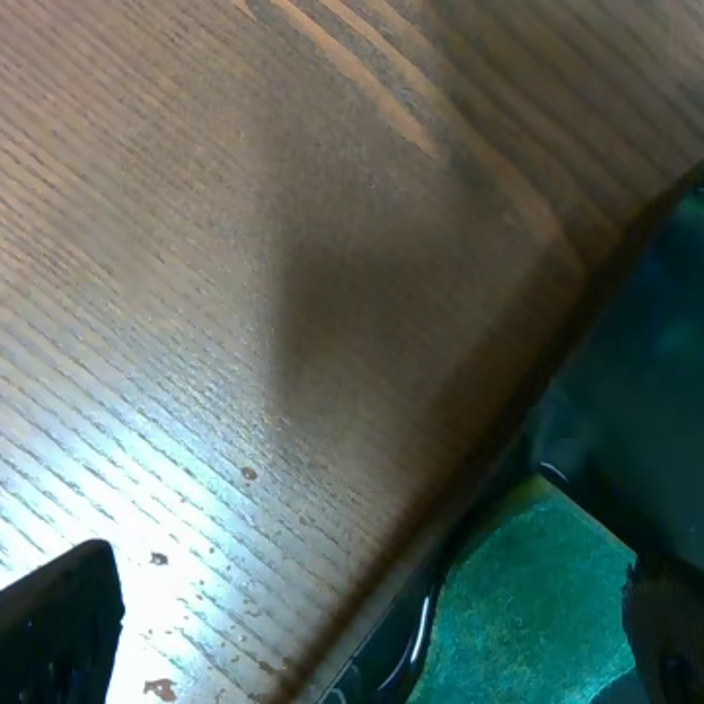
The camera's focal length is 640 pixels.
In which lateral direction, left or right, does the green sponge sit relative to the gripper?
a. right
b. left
a.
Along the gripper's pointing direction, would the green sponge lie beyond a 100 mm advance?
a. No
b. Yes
a.
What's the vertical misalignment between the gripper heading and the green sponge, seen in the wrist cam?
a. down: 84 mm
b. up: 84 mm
a.
